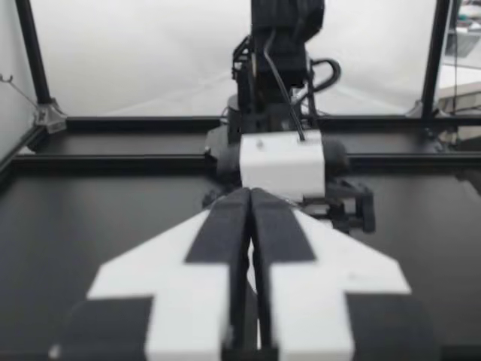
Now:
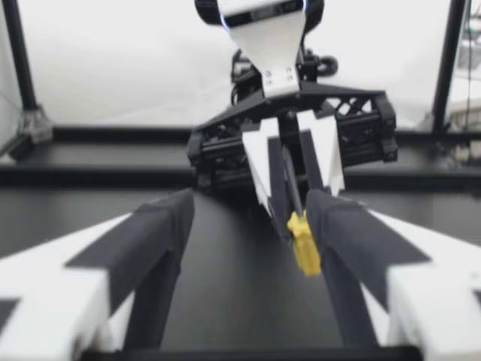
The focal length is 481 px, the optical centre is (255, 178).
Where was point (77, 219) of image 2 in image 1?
[97, 205]
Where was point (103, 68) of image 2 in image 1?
[111, 62]
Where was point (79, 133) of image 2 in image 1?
[90, 125]
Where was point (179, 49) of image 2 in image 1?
[183, 43]
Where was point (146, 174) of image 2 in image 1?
[157, 162]
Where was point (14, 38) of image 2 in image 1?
[28, 37]
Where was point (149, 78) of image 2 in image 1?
[155, 71]
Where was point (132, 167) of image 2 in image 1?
[143, 156]
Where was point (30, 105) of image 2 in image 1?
[44, 99]
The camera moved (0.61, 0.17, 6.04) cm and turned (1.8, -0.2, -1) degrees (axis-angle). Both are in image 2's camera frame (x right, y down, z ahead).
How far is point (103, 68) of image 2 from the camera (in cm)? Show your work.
In image 1: (111, 62)
Lens distortion: small
With the camera's turn undone = (111, 62) rotated by (-1.8, 0.2, 1) degrees = (116, 76)
Disparity in x = 116 − 103 = 13 px
Pixels from centre = 116 − 255 = -139 px
Depth = (focal length × move right − pixels from centre × move ahead) / disparity = (481 × 0.61 − (-139) × 6.04) / 13 = (293.41 − (-839.56)) / 13 = 1132.97 / 13 = 87.2 cm
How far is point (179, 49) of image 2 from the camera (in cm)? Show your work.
In image 1: (183, 43)
Lens distortion: small
With the camera's turn undone = (183, 43) rotated by (-1.8, 0.2, 1) degrees = (188, 58)
Disparity in x = 188 − 179 = 9 px, too small to triangulate
Estimated depth ≈ 88.6 cm
